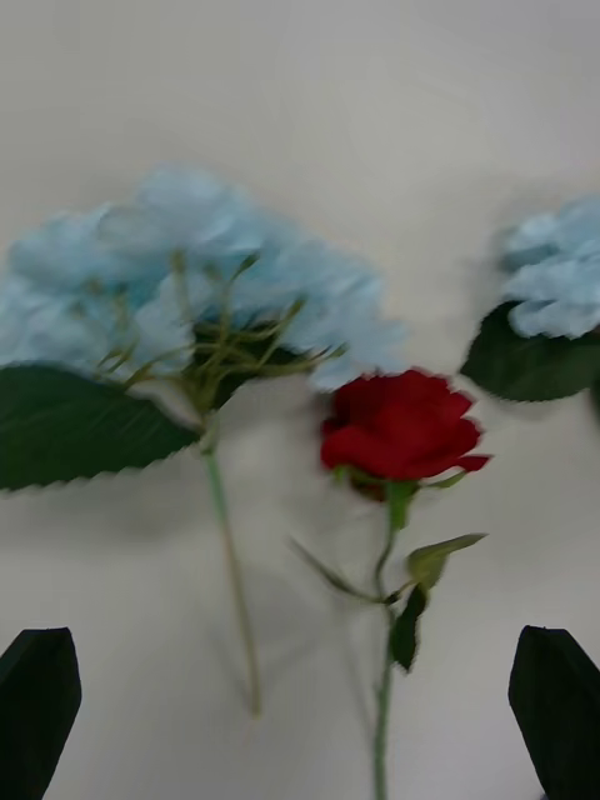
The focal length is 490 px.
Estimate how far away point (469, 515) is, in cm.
35.3
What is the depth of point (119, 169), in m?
0.260
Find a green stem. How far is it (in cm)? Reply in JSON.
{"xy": [234, 565], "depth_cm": 27.9}
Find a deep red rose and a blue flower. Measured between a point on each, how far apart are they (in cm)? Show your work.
Deep red rose: pixel (413, 423), depth ≈ 25.4 cm
Blue flower: pixel (555, 276), depth ≈ 31.8 cm
Offset across the image ≈ 14.3 cm
Depth offset = 31.8 − 25.4 = 6.4 cm
Distance = √(offset across the image² + depth offset²) = √(14.3² + 6.4²) = 15.7 cm
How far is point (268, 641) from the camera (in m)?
0.286
